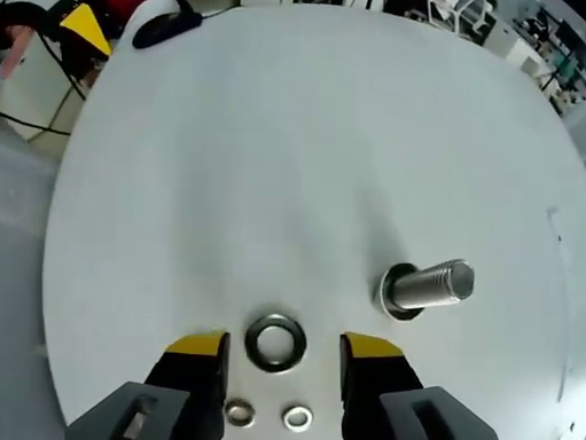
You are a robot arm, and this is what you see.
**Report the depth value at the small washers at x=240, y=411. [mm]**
The camera is 110 millimeters from the small washers at x=240, y=411.

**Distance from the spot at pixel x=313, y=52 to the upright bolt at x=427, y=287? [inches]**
Best guess: 10 inches.

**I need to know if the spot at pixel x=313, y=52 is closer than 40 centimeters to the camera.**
yes

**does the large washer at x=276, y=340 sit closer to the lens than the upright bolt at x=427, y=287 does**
no

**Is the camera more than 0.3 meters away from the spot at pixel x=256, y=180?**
no

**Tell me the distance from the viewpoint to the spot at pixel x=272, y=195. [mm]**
About 162 millimeters from the camera.

